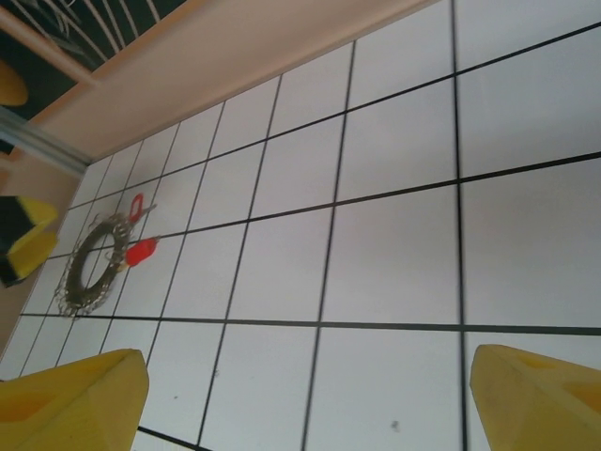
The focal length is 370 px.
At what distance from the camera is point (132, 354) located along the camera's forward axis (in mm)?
88

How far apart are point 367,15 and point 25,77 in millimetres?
554

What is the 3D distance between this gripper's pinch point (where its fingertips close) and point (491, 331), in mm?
155

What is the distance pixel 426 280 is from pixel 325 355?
0.087 m

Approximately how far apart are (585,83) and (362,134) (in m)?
0.157

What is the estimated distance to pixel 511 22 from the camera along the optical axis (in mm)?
284

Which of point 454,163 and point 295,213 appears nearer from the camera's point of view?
point 454,163

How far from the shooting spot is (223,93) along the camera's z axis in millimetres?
528

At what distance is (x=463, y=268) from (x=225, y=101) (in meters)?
0.397

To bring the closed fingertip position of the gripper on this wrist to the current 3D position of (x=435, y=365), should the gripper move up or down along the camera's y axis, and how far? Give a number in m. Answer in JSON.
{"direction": "down", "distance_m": 0.045}

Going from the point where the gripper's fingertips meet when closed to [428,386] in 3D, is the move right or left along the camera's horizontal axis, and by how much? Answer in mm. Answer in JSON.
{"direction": "right", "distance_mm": 72}

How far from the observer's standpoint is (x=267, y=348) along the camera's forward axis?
0.956ft

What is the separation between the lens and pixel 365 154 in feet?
1.033

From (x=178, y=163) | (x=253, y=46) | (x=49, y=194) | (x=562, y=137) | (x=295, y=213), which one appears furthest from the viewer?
(x=49, y=194)

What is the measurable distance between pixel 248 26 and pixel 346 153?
0.230m

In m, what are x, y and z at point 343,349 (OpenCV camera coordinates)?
(0.029, 0.082, 0.253)

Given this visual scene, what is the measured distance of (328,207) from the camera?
0.316m

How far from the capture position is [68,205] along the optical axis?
77.7 cm

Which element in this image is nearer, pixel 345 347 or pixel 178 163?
pixel 345 347

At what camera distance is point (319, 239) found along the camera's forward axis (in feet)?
1.007

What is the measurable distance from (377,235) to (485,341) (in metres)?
0.102

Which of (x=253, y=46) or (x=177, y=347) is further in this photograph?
(x=253, y=46)

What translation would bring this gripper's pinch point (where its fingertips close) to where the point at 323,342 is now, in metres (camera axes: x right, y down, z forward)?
(0.015, 0.046, 0.171)

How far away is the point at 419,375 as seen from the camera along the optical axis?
0.714 feet

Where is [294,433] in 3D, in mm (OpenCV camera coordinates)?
(-4, 137, 248)

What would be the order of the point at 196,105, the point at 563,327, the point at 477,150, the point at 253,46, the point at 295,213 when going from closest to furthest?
the point at 563,327 → the point at 477,150 → the point at 295,213 → the point at 253,46 → the point at 196,105

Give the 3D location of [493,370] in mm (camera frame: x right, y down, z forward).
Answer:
(43, 32, 82)
